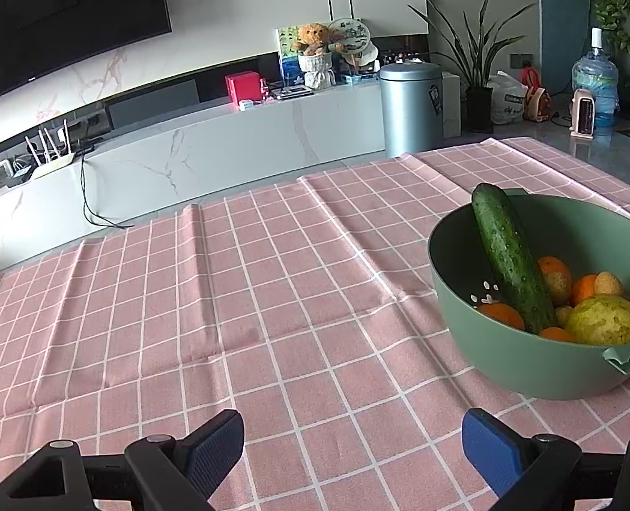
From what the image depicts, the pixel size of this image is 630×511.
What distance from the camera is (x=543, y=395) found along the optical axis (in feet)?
0.82

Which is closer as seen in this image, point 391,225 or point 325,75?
point 391,225

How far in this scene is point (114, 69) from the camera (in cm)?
165.6

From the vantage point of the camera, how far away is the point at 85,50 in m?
1.49

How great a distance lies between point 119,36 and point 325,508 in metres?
1.83

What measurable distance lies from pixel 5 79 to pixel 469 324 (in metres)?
1.96

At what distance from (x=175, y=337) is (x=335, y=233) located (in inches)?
8.48

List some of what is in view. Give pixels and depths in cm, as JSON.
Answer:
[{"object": "pink checked tablecloth", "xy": [230, 300], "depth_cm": 42.9}, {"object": "cucumber", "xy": [512, 258], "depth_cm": 30.7}, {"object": "green bowl", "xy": [500, 354], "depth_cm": 24.2}, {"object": "yellow-green pear", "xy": [606, 319], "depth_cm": 24.3}]

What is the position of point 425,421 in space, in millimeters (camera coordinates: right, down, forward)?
(72, 109, 274)

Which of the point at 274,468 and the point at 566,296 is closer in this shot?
the point at 274,468

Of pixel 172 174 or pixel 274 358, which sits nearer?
pixel 274 358

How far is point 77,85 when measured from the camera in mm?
1627

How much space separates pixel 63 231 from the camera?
1639 mm

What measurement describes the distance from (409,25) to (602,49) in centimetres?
119.7

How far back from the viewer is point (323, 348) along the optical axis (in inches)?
13.81

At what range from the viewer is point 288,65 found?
1.86 m

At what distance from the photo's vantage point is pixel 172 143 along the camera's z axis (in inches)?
65.30

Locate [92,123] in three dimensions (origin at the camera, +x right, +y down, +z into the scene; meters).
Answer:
(-0.970, -0.597, 1.726)
